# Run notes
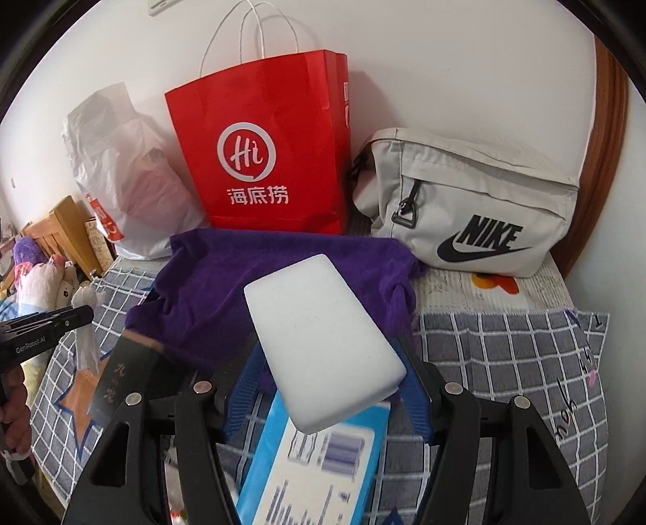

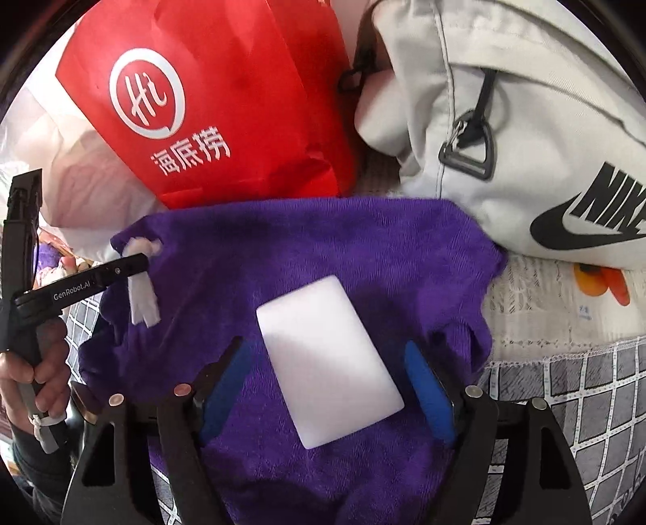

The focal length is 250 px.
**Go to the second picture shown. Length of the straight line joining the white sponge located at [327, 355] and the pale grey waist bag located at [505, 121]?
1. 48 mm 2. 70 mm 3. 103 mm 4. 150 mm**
4. 150 mm

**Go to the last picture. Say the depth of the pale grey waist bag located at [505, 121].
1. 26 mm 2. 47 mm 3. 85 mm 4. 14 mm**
3. 85 mm

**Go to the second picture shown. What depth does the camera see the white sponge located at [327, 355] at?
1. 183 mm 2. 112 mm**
2. 112 mm

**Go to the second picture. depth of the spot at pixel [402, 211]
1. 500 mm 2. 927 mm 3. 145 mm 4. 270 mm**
3. 145 mm

